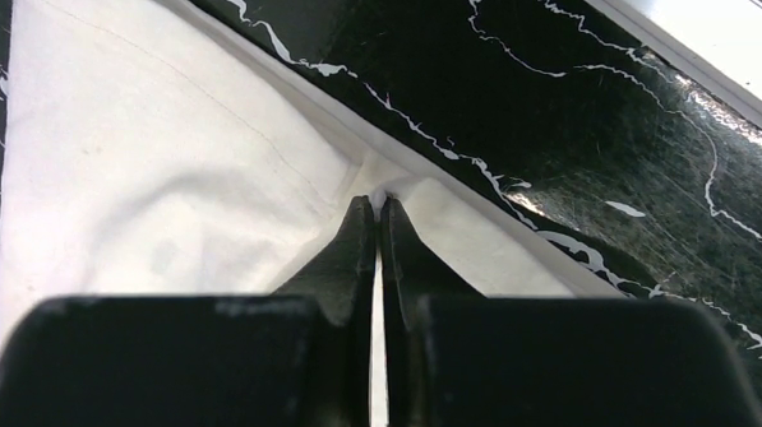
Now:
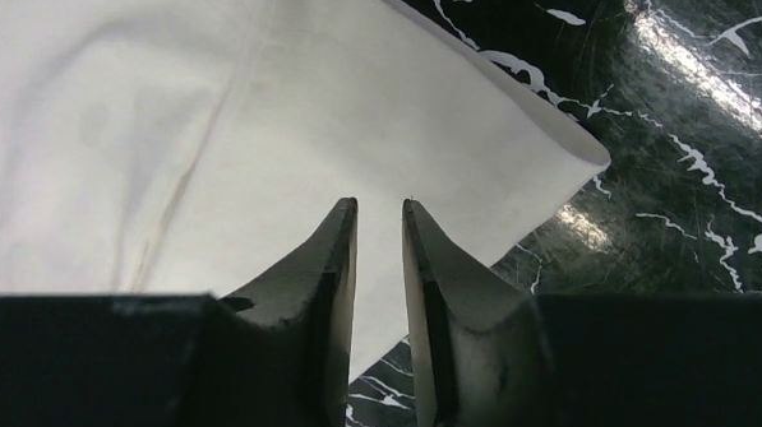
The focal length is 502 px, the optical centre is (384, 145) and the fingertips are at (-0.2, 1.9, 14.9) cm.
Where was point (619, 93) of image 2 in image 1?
[682, 280]
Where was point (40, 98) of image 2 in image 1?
[117, 232]
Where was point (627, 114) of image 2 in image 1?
[691, 299]
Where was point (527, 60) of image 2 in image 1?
[586, 242]
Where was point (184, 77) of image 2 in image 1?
[250, 230]
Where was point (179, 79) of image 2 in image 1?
[245, 232]
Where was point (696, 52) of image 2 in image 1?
out of view
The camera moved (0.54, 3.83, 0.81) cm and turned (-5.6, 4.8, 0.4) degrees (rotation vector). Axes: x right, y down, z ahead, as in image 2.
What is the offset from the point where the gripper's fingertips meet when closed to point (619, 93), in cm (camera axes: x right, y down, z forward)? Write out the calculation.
Same point in image 1: (682, 280)
Lens distortion: small
With the camera's turn undone = (682, 280) rotated by (5.6, -4.8, -0.4) degrees = (623, 222)
Disparity in y = 222 - 93 = 129 px
Pixels from centre = 222 - 145 = 77 px
Depth = (focal length * move down - pixels from centre * move ahead) / disparity = (502 * 3.83 - 77 * 0.81) / 129 = (1922.66 - 62.37) / 129 = 1860.29 / 129 = 14.4 cm
Right of the camera = (x - centre x) * depth / focal length = (619 - 384) * 14.4 / 502 = 6.7 cm
Down from the camera = (y - centre y) * depth / focal length = (93 - 145) * 14.4 / 502 = -1.5 cm
Offset = (right, down, depth) - fingertips = (6.7, -1.5, 14.4) - (-0.2, 1.9, 14.9) = (6.9, -3.4, -0.5) cm
Between the fingers? no
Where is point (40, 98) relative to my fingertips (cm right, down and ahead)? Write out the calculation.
Same point in image 1: (117, 232)
Lens distortion: small
With the camera's turn undone = (117, 232) rotated by (5.6, -4.8, -0.4) degrees = (65, 187)
Disparity in y = 187 - 98 = 89 px
Pixels from centre = 187 - 145 = 42 px
Depth = (focal length * move down - pixels from centre * move ahead) / disparity = (502 * 3.83 - 42 * 0.81) / 89 = (1922.66 - 34.02) / 89 = 1888.64 / 89 = 21.2 cm
Right of the camera ≈ -14.7 cm
Down from the camera ≈ -2.0 cm
Offset = (right, down, depth) - fingertips = (-14.7, -2.0, 21.2) - (-0.2, 1.9, 14.9) = (-14.5, -3.9, 6.3) cm
Between the fingers? no
